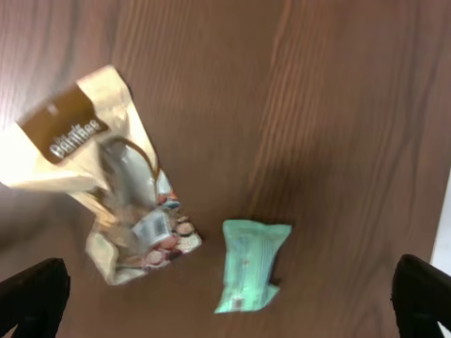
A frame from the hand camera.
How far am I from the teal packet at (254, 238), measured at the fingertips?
283 mm

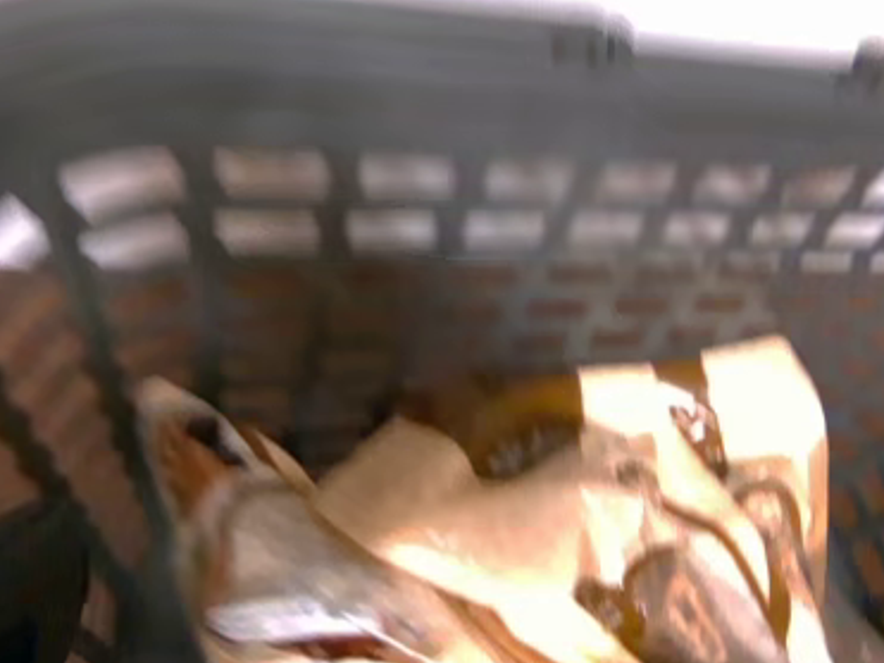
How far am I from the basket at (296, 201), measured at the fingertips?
133 mm

